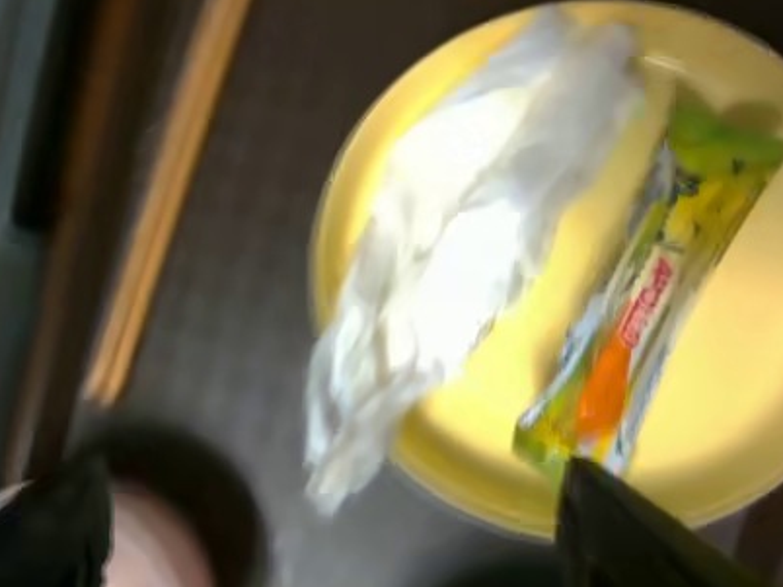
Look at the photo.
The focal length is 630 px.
### Please say if the crumpled white tissue is on the left or right of the tool.
right

### Tell me the sideways distance I'd have to cover to line up with the yellow-green wrapper. I need it in m.
0.112 to the right

### Left or right: which way must the jaws travel to line up with the yellow plate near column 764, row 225?
right

